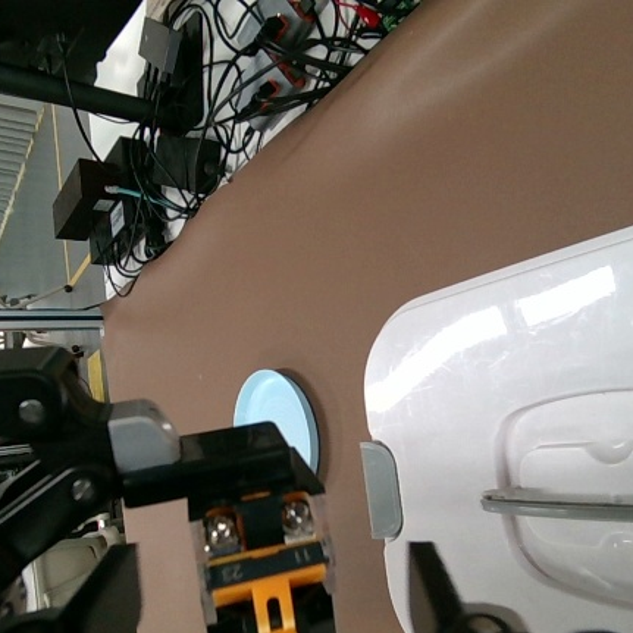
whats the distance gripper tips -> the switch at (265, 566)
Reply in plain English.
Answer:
From the fingertips, the distance to the switch at (265, 566) comes to 1in.
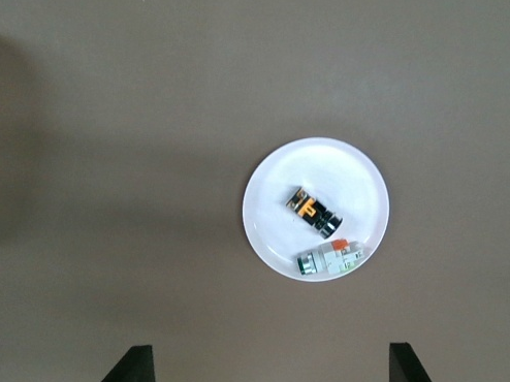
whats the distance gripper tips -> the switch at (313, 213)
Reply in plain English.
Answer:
From the fingertips, the distance to the switch at (313, 213) comes to 13in.
